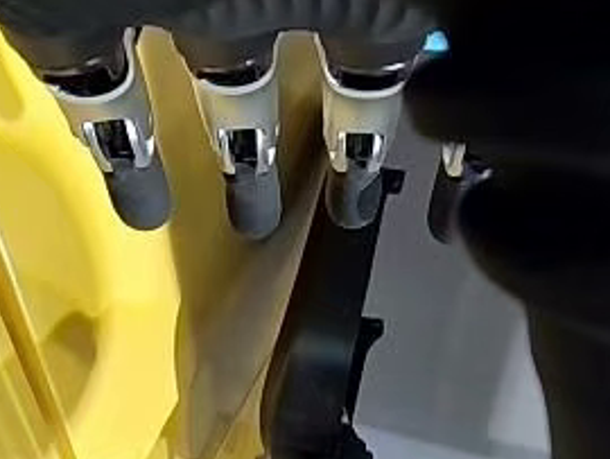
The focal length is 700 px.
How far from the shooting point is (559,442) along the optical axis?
0.069 m

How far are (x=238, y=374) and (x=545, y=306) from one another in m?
0.326

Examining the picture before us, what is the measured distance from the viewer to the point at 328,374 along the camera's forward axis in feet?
1.046

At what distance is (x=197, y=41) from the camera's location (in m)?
0.127

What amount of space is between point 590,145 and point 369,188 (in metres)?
0.122

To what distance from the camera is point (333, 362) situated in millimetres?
318

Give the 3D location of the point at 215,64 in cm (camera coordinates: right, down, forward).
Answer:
(-1.6, -2.9, 13.7)

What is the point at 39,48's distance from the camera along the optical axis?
0.108 metres

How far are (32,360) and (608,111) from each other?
0.195 meters

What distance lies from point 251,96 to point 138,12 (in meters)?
0.058

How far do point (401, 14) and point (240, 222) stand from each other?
9.2 centimetres

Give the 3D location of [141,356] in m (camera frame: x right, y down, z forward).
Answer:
(-0.065, 0.050, 0.274)

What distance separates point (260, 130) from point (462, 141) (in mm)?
96

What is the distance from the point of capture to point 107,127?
0.451 feet

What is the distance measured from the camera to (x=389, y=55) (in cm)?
13.7

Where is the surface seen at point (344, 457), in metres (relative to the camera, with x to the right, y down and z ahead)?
(0.020, 0.113, 0.340)

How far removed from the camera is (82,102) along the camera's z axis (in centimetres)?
12.9

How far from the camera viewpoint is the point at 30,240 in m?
0.198
